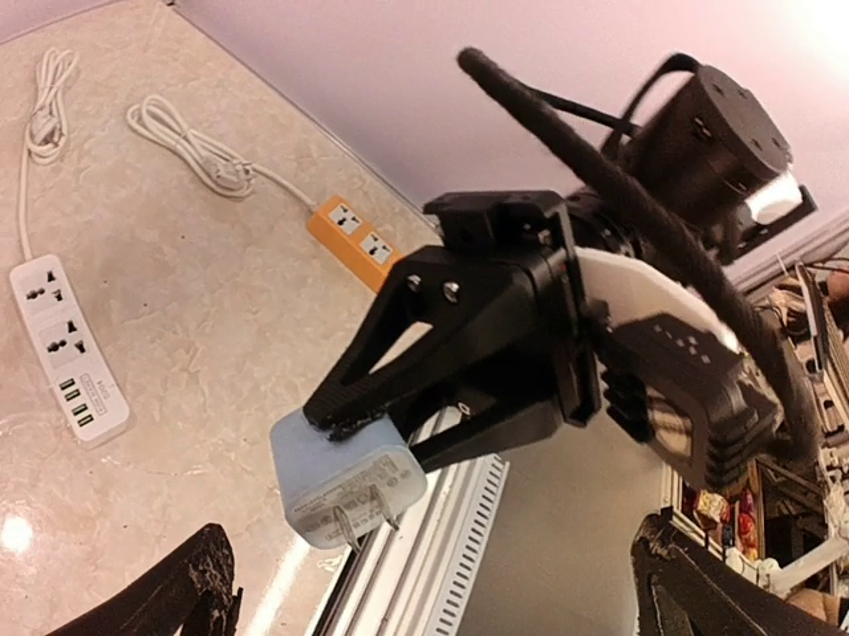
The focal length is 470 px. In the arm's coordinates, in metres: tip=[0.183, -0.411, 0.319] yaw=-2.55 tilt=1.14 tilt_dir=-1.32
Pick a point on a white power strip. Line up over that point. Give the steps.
White power strip: pixel (86, 391)
Going straight down, the gripper lands at: (338, 558)
Offset right in the picture ≈ -0.113 m
Offset up in the picture ≈ 0.103 m
Picture right, in the arm's axes = (cos(yaw), sin(yaw)) = (cos(-2.55), sin(-2.55)) = (-0.830, -0.558)
Picture up, in the arm's axes = (-sin(yaw), cos(yaw)) = (0.558, -0.830)
Move = offset right · picture right + offset up · picture up = -0.113 · (-0.830, -0.558) + 0.103 · (0.558, -0.830) = (0.151, -0.022) m
Goal = tip + move = (0.183, -0.411) + (0.151, -0.022) = (0.334, -0.433) m
Distance to move = √(0.151² + (-0.022)²) = 0.153 m
Lined up already (within 0.02 m)? 0.153 ≥ 0.02, so no
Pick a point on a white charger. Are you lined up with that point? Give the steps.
White charger: pixel (346, 486)
Going straight down, the gripper lands at: (338, 558)
Offset right in the picture ≈ -0.006 m
Offset up in the picture ≈ 0.020 m
Picture right, in the arm's axes = (cos(yaw), sin(yaw)) = (cos(-2.55), sin(-2.55)) = (-0.830, -0.558)
Picture up, in the arm's axes = (-sin(yaw), cos(yaw)) = (0.558, -0.830)
Move = offset right · picture right + offset up · picture up = -0.006 · (-0.830, -0.558) + 0.020 · (0.558, -0.830) = (0.016, -0.013) m
Goal = tip + move = (0.183, -0.411) + (0.016, -0.013) = (0.199, -0.424) m
Distance to move = √(0.016² + (-0.013)²) = 0.021 m
Lined up (within 0.02 m)? 0.021 ≥ 0.02, so no
